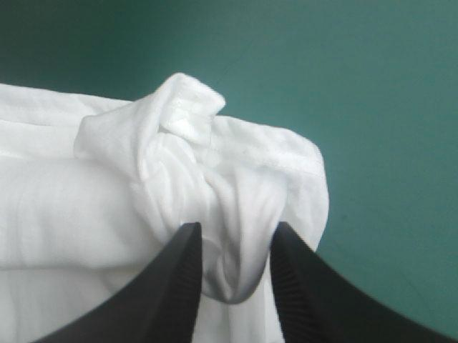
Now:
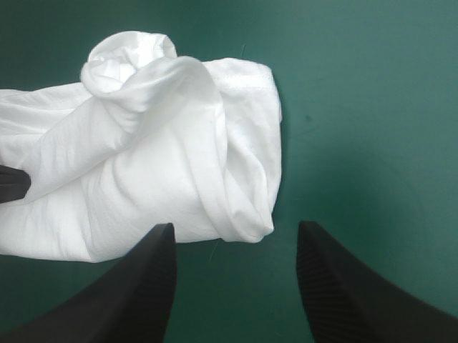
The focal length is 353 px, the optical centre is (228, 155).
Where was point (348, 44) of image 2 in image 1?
[406, 150]
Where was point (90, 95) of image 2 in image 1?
[61, 113]
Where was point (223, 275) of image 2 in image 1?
out of view
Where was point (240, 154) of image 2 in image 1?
hidden
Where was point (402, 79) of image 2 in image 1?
[452, 204]
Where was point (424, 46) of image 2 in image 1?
out of view
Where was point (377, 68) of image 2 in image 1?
[431, 186]
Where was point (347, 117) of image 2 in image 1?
[393, 230]
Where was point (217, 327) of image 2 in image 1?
out of view
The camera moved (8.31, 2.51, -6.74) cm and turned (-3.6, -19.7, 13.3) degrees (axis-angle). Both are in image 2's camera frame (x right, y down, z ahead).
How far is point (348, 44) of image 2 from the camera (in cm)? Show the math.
Same point in image 1: (406, 150)
Lens distortion: small
Corrected for the turn = (406, 150) rotated by (3.6, 19.7, -13.3) degrees = (589, 53)
Disparity in x = 589 − 348 = 241 px
Pixels from centre = 589 − 228 = 361 px
Depth = (focal length × move right − pixels from centre × move ahead) ÷ disparity = (353 × 8.31 − 361 × (-6.74)) ÷ 241 = (2933.43 − (-2433.14)) ÷ 241 = 5366.57 ÷ 241 = 22.3 cm
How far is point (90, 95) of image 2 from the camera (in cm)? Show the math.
Same point in image 1: (61, 113)
Lens distortion: small
Corrected for the turn = (61, 113) rotated by (3.6, 19.7, -13.3) degrees = (185, 118)
Disparity in x = 185 − 90 = 95 px
Pixels from centre = 185 − 228 = -43 px
Depth = (focal length × move right − pixels from centre × move ahead) ÷ disparity = (353 × 8.31 − (-43) × (-6.74)) ÷ 95 = (2933.43 − 289.82) ÷ 95 = 2643.61 ÷ 95 = 27.8 cm
